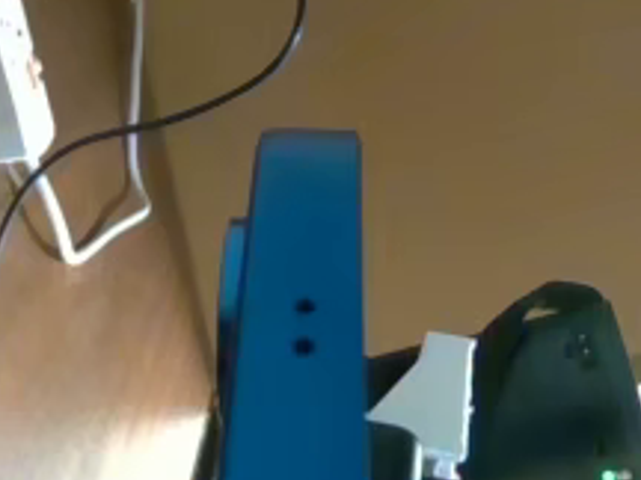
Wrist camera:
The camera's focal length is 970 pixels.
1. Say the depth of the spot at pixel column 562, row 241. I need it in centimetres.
96.2
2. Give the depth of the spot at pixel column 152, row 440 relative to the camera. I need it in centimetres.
79.8
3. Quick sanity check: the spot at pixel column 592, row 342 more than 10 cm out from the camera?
Yep
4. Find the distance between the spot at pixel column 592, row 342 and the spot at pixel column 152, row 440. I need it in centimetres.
58.0
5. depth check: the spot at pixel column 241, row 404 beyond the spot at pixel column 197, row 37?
Nope
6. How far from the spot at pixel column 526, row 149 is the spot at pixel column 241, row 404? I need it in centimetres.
86.9
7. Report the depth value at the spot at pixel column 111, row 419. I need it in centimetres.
70.6
